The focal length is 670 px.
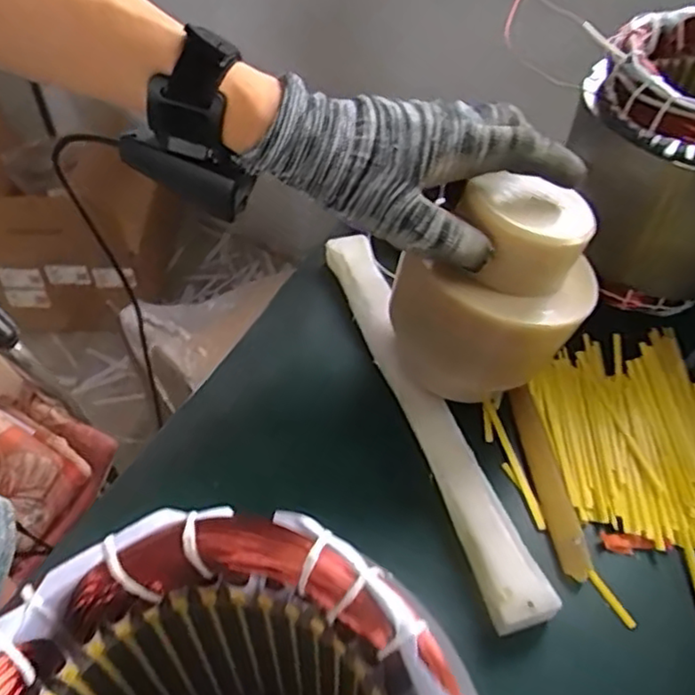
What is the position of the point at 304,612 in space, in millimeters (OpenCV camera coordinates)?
(-14, 83, 211)

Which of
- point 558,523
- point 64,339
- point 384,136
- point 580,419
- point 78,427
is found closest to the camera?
point 384,136

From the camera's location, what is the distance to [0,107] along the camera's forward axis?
1.43m

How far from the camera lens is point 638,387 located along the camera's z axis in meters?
0.44

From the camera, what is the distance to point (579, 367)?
1.494 ft

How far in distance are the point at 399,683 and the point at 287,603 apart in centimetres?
4.2

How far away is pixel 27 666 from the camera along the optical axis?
0.18 m

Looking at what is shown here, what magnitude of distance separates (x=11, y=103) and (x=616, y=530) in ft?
5.18

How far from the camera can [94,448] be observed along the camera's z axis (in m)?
0.68

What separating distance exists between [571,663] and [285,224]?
1.27 meters

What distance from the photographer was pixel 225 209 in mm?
372

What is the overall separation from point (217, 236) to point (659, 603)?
4.758 feet

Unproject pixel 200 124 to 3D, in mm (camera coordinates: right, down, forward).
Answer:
(-70, -105, 317)

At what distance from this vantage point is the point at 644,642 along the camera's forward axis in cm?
35.0

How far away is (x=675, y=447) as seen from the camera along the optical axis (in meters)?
0.41

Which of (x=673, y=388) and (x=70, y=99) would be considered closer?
(x=673, y=388)

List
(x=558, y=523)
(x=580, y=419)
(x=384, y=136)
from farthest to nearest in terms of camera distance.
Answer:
(x=580, y=419) → (x=558, y=523) → (x=384, y=136)

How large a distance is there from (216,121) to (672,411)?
0.33 meters

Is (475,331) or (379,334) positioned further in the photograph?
(379,334)

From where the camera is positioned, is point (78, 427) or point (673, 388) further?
point (78, 427)

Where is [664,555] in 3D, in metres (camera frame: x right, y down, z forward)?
(0.176, 0.115, 0.373)

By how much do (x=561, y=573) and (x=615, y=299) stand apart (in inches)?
8.62

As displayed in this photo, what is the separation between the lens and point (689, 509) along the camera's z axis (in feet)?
1.27
